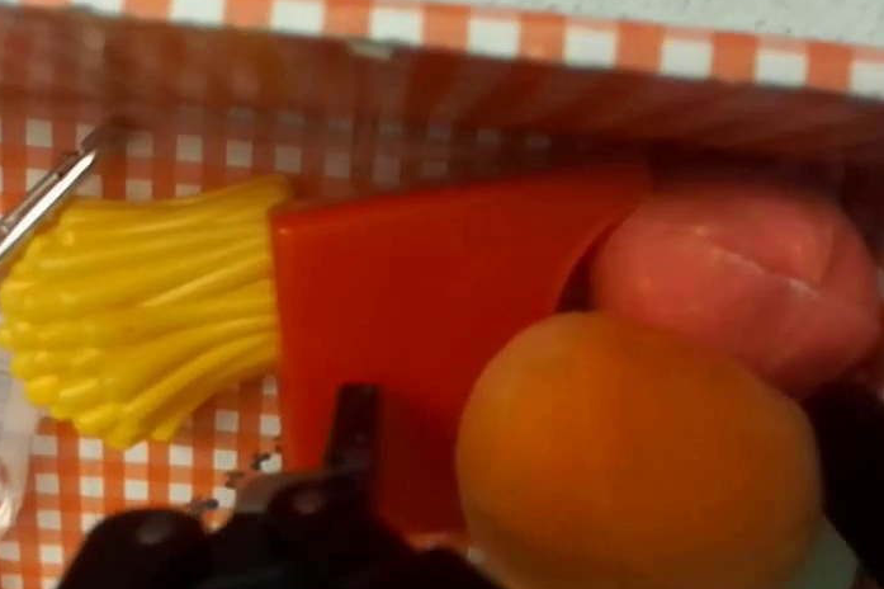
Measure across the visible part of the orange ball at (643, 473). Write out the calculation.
Physical span ≈ 5.6 cm
Edge pixels: (455, 473), (819, 473)
Apparent span = 819 - 455 = 364 px
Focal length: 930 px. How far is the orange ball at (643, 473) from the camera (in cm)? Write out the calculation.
Distance from the camera = focal length × physical span / apparent span = 930 × 5.6 / 364 = 14.3 cm
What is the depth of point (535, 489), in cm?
13.9
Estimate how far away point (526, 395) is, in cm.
14.3
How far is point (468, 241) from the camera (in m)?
0.167
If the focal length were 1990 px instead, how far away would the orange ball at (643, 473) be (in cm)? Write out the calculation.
Distance from the camera = focal length × physical span / apparent span = 1990 × 5.6 / 364 = 30.6 cm
